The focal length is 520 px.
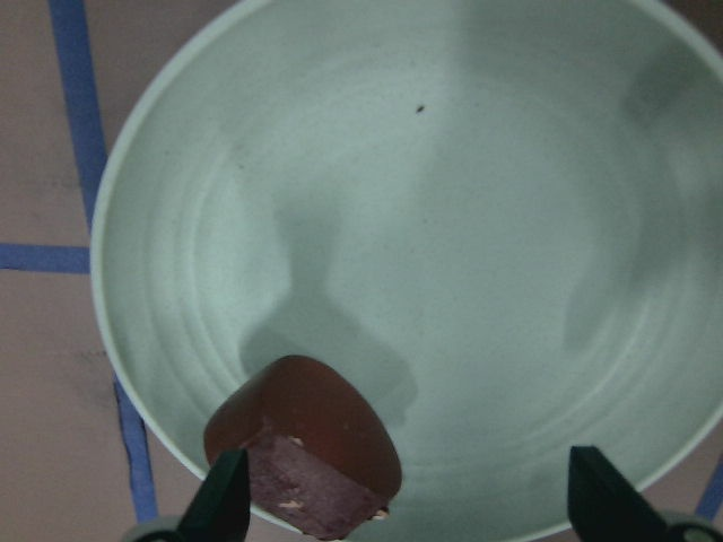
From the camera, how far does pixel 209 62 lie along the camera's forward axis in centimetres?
12.9

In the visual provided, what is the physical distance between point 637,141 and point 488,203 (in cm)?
4.5

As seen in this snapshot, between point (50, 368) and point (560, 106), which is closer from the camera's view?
point (560, 106)

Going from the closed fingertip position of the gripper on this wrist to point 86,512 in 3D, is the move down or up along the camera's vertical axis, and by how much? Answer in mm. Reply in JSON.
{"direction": "down", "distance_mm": 49}

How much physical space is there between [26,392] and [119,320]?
0.255 ft

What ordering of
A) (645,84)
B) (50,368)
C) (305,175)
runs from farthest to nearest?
(50,368)
(305,175)
(645,84)

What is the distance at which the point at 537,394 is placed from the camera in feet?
0.635

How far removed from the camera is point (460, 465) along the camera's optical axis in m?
0.206

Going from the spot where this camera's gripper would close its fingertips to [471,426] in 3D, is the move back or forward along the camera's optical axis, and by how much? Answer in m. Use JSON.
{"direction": "forward", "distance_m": 0.040}

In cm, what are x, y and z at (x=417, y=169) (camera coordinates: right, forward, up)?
(1.6, 15.9, 3.0)

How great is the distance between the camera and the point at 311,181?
0.161m

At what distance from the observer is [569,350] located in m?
0.185

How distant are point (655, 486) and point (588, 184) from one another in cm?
14.0

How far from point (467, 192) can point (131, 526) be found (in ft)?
0.683

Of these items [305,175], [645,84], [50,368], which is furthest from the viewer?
[50,368]

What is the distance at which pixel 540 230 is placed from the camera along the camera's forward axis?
16.6cm

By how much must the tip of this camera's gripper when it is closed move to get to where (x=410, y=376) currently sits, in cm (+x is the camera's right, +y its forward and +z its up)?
(0.4, 3.2, 1.9)

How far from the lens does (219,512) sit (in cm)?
11.8

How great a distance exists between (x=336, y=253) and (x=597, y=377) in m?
0.104

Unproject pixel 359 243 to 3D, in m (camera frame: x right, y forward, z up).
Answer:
(-0.002, 0.170, 0.009)

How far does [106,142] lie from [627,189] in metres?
0.159

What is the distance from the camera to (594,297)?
6.90 inches

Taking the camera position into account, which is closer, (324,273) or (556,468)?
(324,273)

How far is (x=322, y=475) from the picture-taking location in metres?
0.158

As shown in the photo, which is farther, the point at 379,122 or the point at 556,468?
the point at 556,468

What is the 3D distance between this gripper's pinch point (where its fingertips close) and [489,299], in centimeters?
5.9

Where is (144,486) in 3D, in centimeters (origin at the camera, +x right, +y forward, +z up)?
(-9.5, 22.3, -9.3)
